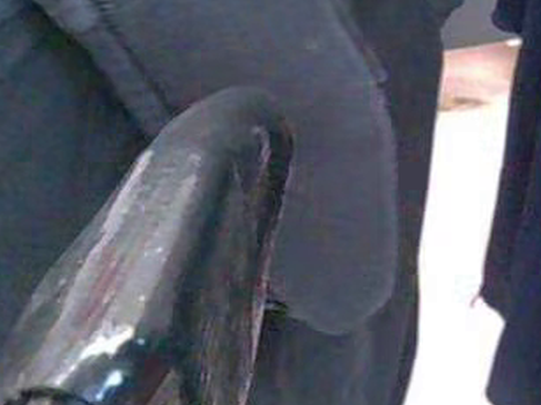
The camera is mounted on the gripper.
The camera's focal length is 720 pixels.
I'd like the distance from the camera to point (x=245, y=205). (in cm) Roughly is fine.
=> 8 centimeters
Of point (x=237, y=94) and point (x=87, y=263), which lies nearer to the camera?
=> point (x=87, y=263)
From the camera, how far is point (x=221, y=178)? (in cm) Roughly is fine.
=> 7 centimeters
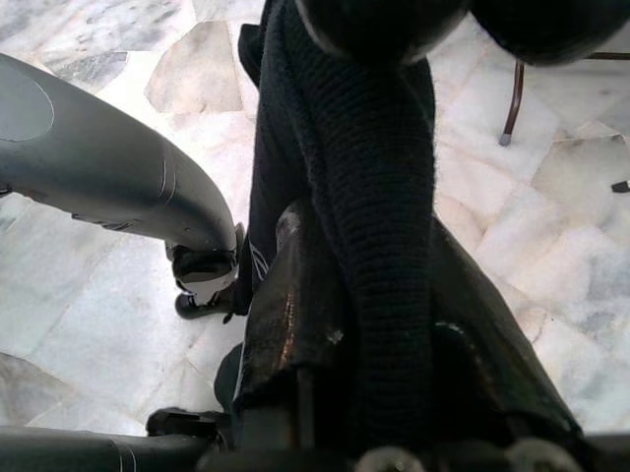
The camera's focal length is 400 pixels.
I'd like the distance from the camera to point (x=168, y=375). (in cm) Roughly is fine.
=> 80 centimeters
Of point (x=88, y=358) and point (x=40, y=200), which lies nearer to the camera?
=> point (x=40, y=200)
From the camera, how far is point (x=321, y=204)? (in cm) Roughly is fine.
=> 6 centimeters
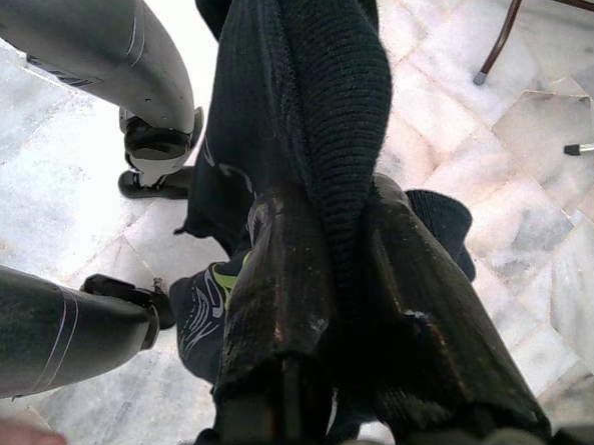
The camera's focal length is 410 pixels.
I'd like the distance from the camera to point (x=128, y=305). (in cm) Roughly is fine.
=> 44 centimeters
Of point (x=504, y=190) and point (x=53, y=146), which lies nearer to the camera?
=> point (x=53, y=146)
From the camera, how far is point (x=485, y=213)? (in cm) Roughly is fine.
=> 98 centimeters
